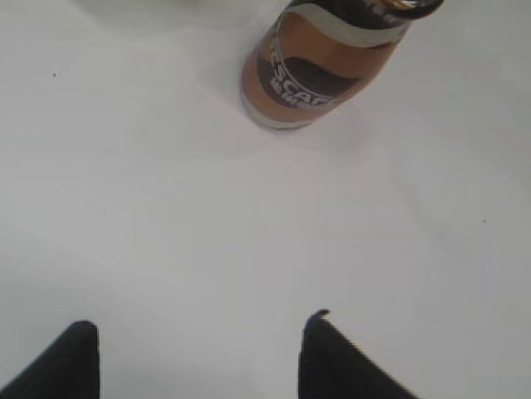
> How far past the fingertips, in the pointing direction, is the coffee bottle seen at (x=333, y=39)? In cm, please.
15.1 centimetres
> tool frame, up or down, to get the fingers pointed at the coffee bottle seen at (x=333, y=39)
up
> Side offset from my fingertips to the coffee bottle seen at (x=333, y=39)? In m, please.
0.060 metres to the right
